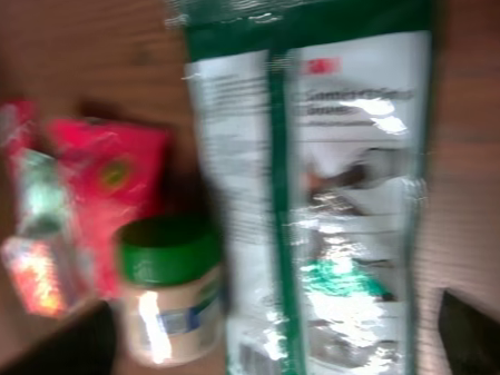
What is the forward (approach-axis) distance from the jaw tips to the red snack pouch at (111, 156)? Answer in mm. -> 178
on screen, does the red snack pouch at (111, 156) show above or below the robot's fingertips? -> above
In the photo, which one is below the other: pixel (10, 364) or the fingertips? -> pixel (10, 364)
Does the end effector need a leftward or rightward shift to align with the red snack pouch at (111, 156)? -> left
